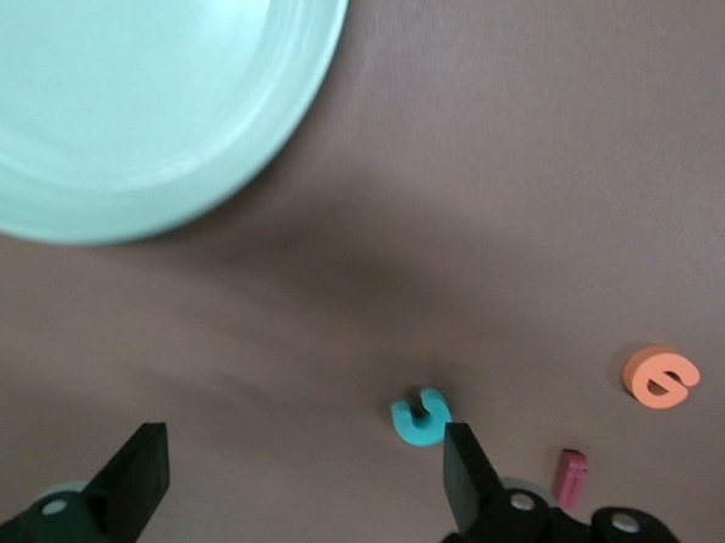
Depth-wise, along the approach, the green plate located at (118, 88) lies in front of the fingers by 0.9 in.
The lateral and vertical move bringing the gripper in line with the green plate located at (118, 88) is 2.8 in to the left and 4.8 in up.
